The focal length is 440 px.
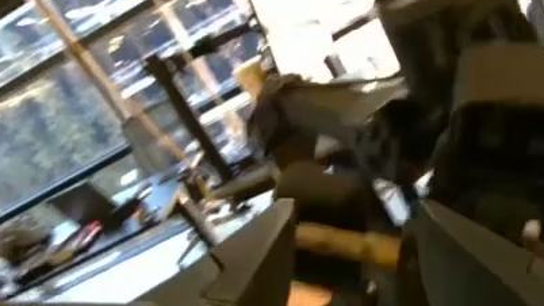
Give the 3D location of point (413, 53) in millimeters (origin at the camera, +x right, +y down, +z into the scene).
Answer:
(74, -52, 220)

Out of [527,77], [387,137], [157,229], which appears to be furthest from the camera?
[157,229]

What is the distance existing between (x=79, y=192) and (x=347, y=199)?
96.21 inches

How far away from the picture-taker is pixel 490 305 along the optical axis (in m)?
0.07

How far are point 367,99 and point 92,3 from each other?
343.6cm

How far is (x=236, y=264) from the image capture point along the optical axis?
7.2cm

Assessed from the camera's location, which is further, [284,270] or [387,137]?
[387,137]

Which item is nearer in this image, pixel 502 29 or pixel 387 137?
pixel 502 29

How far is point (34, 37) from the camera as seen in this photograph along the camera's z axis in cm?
340.6

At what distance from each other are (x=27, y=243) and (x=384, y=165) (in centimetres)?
272.8

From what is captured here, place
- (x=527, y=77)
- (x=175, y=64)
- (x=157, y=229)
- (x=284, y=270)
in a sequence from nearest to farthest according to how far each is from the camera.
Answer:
1. (x=284, y=270)
2. (x=527, y=77)
3. (x=175, y=64)
4. (x=157, y=229)

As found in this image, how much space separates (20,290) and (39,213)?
1.81 metres

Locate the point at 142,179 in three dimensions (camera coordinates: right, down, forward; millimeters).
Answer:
(-989, 202, 3499)

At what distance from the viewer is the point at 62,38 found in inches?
133.45

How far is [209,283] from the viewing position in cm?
6.5

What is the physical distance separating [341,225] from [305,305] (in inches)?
26.79

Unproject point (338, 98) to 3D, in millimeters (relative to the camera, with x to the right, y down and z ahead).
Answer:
(59, -48, 381)

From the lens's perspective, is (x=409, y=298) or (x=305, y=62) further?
(x=305, y=62)

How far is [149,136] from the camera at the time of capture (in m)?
3.28

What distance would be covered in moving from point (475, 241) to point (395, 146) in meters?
0.20

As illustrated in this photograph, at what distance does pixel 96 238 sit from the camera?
2165 millimetres

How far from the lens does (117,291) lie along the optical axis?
11.505ft

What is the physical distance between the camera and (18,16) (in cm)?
335.6
